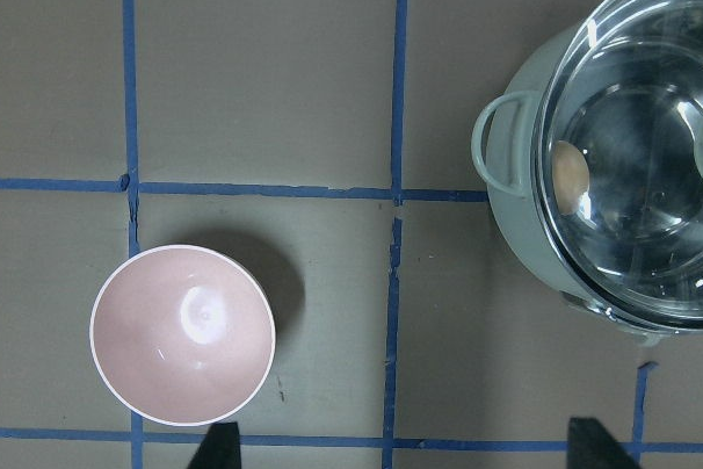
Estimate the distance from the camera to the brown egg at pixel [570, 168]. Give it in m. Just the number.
0.409
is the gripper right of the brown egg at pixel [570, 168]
no
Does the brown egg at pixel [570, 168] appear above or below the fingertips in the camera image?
above
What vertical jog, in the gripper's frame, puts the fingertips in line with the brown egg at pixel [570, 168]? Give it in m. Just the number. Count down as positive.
-0.084
